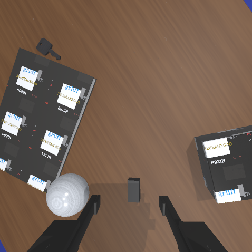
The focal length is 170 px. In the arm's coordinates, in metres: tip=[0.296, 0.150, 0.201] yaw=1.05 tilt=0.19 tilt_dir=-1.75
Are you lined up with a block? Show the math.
Block: at (134, 189)
Where the gripper would land: (145, 161)
Error right in the image ≈ -0.017 m
Error up in the image ≈ -0.047 m
Image right, in the arm's axes = (cos(yaw), sin(yaw)) = (cos(1.05), sin(1.05)) = (0.498, 0.867)
Image up, in the arm's axes = (-sin(yaw), cos(yaw)) = (-0.867, 0.498)
Move = error right × image right + error up × image up = -0.017 × (0.498, 0.867) + (-0.047) × (-0.867, 0.498) = (0.032, -0.038) m
Target = tip + move = (0.296, 0.150) + (0.032, -0.038) = (0.328, 0.112) m
Length of the move = √(0.032² + (-0.038)²) = 0.050 m
Lined up (within 0.02 m)? 0.050 ≥ 0.02, so no
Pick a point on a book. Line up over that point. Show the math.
Book: at (38, 119)
Where the gripper would land: (145, 161)
Error right in the image ≈ -0.197 m
Error up in the image ≈ 0.068 m
Image right, in the arm's axes = (cos(yaw), sin(yaw)) = (cos(1.05), sin(1.05)) = (0.498, 0.867)
Image up, in the arm's axes = (-sin(yaw), cos(yaw)) = (-0.867, 0.498)
Move = error right × image right + error up × image up = -0.197 × (0.498, 0.867) + 0.068 × (-0.867, 0.498) = (-0.157, -0.137) m
Target = tip + move = (0.296, 0.150) + (-0.157, -0.137) = (0.139, 0.013) m
Length of the move = √((-0.157)² + (-0.137)²) = 0.208 m
Lined up before the move (within 0.02 m)? 0.208 ≥ 0.02, so no
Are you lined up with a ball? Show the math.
Ball: at (67, 195)
Where the gripper would land: (145, 161)
Error right in the image ≈ -0.110 m
Error up in the image ≈ -0.043 m
Image right, in the arm's axes = (cos(yaw), sin(yaw)) = (cos(1.05), sin(1.05)) = (0.498, 0.867)
Image up, in the arm's axes = (-sin(yaw), cos(yaw)) = (-0.867, 0.498)
Move = error right × image right + error up × image up = -0.110 × (0.498, 0.867) + (-0.043) × (-0.867, 0.498) = (-0.017, -0.117) m
Target = tip + move = (0.296, 0.150) + (-0.017, -0.117) = (0.279, 0.033) m
Length of the move = √((-0.017)² + (-0.117)²) = 0.118 m
Lined up (within 0.02 m)? 0.118 ≥ 0.02, so no
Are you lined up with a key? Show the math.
Key: at (46, 48)
Where the gripper would land: (145, 161)
Error right in the image ≈ -0.188 m
Error up in the image ≈ 0.199 m
Image right, in the arm's axes = (cos(yaw), sin(yaw)) = (cos(1.05), sin(1.05)) = (0.498, 0.867)
Image up, in the arm's axes = (-sin(yaw), cos(yaw)) = (-0.867, 0.498)
Move = error right × image right + error up × image up = -0.188 × (0.498, 0.867) + 0.199 × (-0.867, 0.498) = (-0.266, -0.064) m
Target = tip + move = (0.296, 0.150) + (-0.266, -0.064) = (0.030, 0.086) m
Length of the move = √((-0.266)² + (-0.064)²) = 0.274 m
Lined up (within 0.02 m)? 0.274 ≥ 0.02, so no
